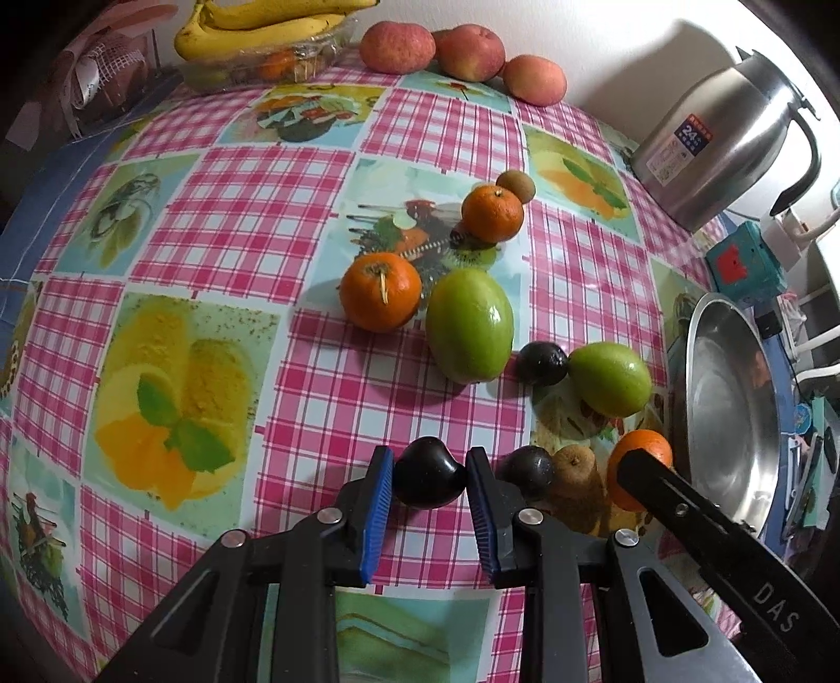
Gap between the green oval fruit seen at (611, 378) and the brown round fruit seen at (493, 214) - 7.1 cm
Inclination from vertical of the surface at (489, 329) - 74 degrees
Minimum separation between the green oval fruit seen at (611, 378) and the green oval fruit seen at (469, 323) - 4.0 cm
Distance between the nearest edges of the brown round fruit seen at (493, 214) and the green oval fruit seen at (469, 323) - 4.2 cm
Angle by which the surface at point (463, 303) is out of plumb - 71 degrees
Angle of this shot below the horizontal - 68 degrees
